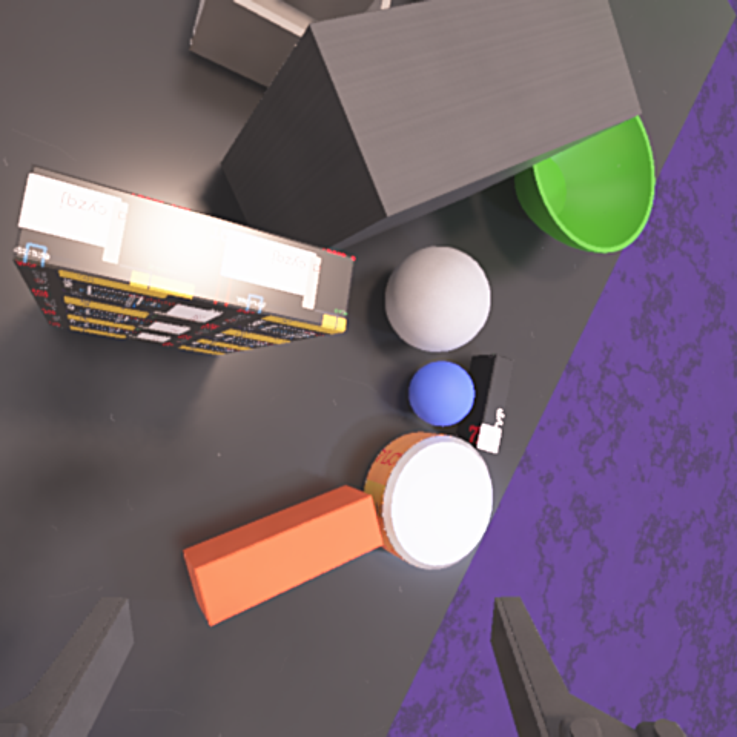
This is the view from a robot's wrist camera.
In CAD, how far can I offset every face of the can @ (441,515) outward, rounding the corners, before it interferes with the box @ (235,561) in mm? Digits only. 6
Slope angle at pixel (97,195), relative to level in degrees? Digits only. 0
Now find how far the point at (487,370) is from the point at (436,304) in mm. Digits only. 88
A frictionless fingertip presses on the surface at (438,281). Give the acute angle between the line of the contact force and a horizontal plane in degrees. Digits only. 55
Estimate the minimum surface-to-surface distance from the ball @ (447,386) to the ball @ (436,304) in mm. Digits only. 8
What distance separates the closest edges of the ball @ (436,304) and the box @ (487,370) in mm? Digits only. 30
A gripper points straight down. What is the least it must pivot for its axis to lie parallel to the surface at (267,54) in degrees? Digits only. 0
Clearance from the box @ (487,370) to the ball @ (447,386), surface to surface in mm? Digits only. 13
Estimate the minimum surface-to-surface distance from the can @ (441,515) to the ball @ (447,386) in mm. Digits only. 6
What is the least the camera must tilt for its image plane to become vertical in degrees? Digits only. 62
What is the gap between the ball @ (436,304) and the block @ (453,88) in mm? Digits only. 20
